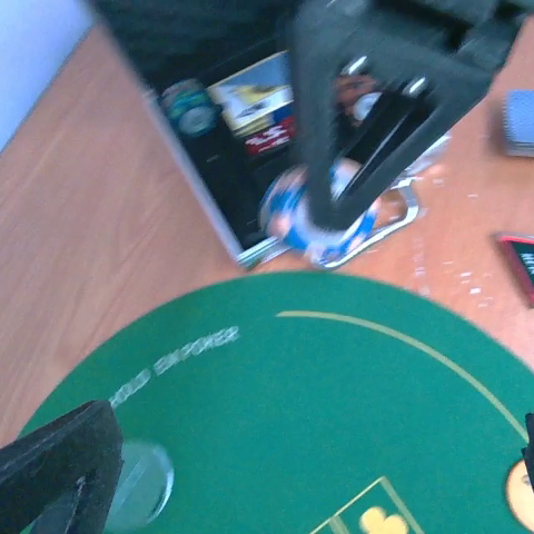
**What forward advance puts the fingertips level with the disc at (309, 403)? Use centimeters. Answer in a sentence.**
The disc at (309, 403) lies ahead of the gripper tips, along the gripper axis, by 18.7 cm.

**Sideways distance, fingertips to the disc at (309, 403)? Use centimeters. Answer in a sentence.**
Relative to the jaws, the side-to-side position of the disc at (309, 403) is 0.7 cm to the left.

